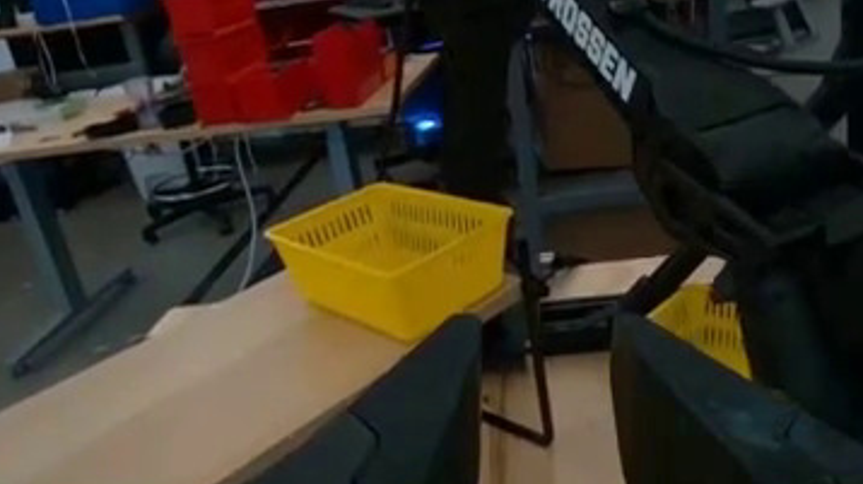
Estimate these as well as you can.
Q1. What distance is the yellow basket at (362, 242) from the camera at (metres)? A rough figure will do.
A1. 0.61 m

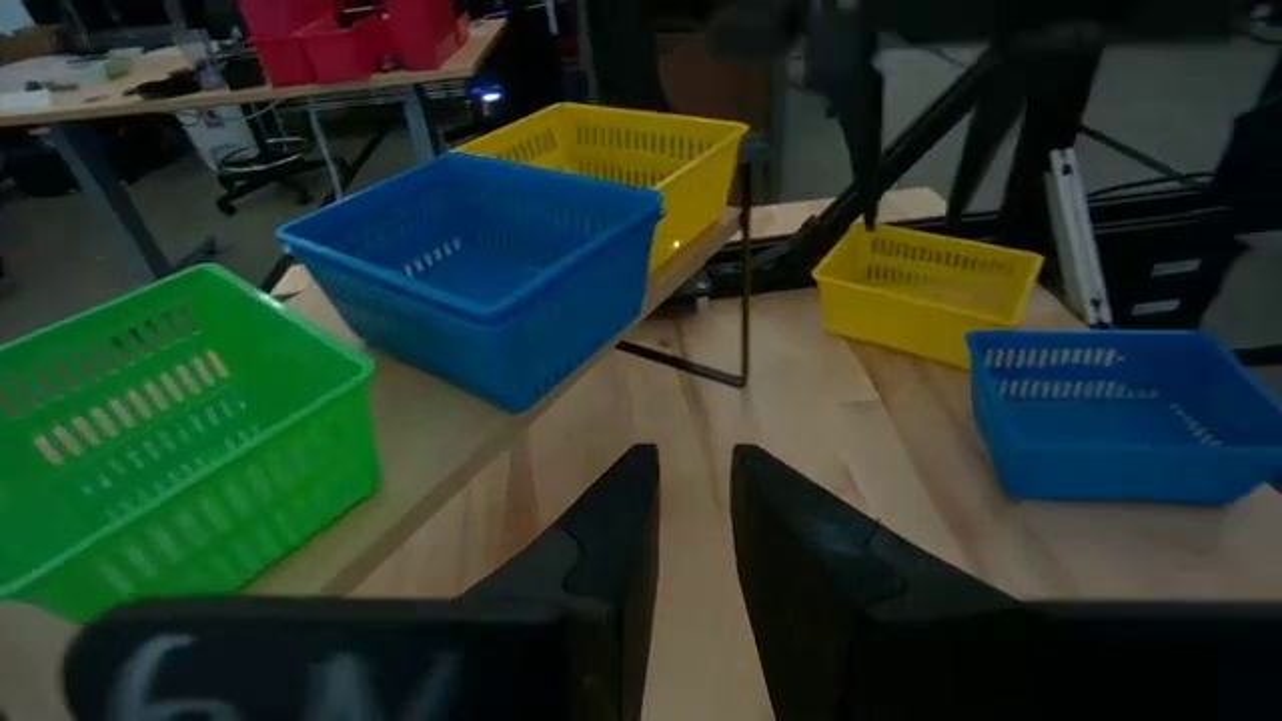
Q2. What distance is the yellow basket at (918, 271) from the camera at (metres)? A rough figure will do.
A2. 0.57 m

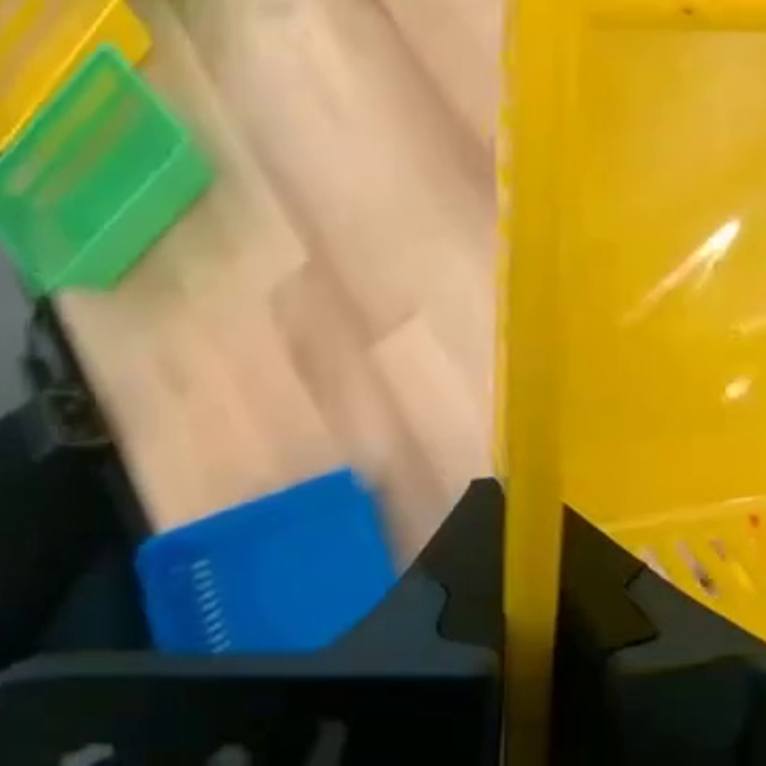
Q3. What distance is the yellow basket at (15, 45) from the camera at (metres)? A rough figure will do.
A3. 0.56 m

